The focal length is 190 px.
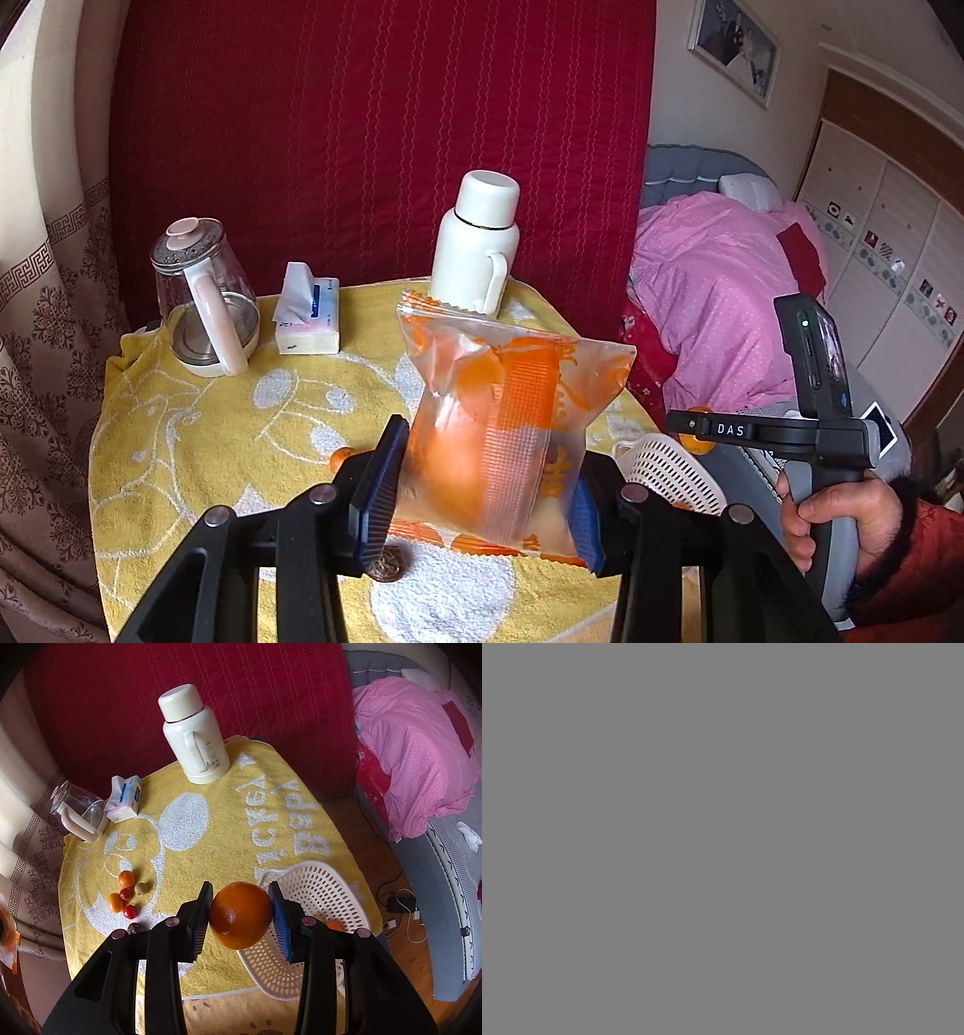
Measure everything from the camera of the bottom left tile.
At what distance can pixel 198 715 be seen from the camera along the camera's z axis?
0.311 meters

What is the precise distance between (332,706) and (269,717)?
0.390 m

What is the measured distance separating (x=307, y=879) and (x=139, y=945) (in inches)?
10.00

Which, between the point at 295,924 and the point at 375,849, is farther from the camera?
the point at 375,849

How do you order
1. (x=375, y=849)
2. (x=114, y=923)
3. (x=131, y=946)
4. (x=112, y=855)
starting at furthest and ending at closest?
(x=375, y=849)
(x=112, y=855)
(x=114, y=923)
(x=131, y=946)

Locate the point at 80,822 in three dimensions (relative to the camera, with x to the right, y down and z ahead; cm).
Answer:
(-41.9, -4.9, 35.5)

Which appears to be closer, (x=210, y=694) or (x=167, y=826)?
(x=167, y=826)

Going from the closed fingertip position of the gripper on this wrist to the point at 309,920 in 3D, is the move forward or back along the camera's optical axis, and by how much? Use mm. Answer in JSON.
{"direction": "back", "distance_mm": 51}

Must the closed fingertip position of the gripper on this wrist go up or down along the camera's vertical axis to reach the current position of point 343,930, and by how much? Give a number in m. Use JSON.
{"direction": "down", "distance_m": 0.098}

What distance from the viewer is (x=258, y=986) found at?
0.178 meters

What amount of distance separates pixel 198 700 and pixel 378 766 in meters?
1.068

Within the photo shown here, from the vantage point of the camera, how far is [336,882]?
0.745ft

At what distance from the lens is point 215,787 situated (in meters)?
0.433

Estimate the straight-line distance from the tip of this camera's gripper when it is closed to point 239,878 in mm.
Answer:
198

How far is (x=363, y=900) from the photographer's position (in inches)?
10.36

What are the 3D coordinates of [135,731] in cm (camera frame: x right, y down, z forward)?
(-50.8, -53.4, 69.1)

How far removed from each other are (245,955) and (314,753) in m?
1.046

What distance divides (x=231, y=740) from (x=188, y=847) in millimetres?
359

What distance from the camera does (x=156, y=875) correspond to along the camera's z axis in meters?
0.361

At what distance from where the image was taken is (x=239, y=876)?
1.076 ft

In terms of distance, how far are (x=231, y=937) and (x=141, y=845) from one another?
0.382 meters

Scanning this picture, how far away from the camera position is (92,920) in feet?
1.099

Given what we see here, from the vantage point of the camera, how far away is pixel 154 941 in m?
0.064

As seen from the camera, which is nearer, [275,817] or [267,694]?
[275,817]

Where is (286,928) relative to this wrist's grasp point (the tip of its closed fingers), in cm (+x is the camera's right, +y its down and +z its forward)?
(2.1, 0.4, -5.3)

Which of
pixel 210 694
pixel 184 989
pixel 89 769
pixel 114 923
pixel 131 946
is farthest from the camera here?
pixel 89 769

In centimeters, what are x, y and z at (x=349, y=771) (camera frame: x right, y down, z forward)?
(74.4, -46.5, 102.2)
